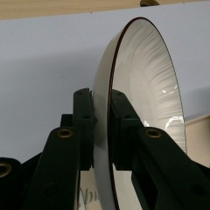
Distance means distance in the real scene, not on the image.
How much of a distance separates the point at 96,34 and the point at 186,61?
17.1 centimetres

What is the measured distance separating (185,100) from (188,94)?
14 millimetres

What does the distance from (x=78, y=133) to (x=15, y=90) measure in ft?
0.677

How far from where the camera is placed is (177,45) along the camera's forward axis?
363mm

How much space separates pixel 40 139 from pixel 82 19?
20.6cm

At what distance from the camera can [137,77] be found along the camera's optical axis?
190mm

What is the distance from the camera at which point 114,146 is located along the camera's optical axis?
0.289 ft

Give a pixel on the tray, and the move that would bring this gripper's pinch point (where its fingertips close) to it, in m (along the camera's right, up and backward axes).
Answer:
(201, 135), offset (0.154, -0.046, -0.206)

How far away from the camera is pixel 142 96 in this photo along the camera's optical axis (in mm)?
194

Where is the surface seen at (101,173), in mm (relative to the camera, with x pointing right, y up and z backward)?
(-2, -32, -89)

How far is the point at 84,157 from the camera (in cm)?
8.2

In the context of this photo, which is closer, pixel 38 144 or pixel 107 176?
pixel 107 176

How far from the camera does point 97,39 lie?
12.12 inches

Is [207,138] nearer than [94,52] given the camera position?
No

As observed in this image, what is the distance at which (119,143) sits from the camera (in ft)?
0.276

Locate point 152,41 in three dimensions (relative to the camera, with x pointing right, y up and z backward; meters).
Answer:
(0.045, 0.060, -0.186)

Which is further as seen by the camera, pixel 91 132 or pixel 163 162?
pixel 91 132

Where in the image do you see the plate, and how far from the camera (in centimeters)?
(150,87), 19.9 centimeters

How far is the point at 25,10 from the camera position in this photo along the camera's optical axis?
1.019 feet
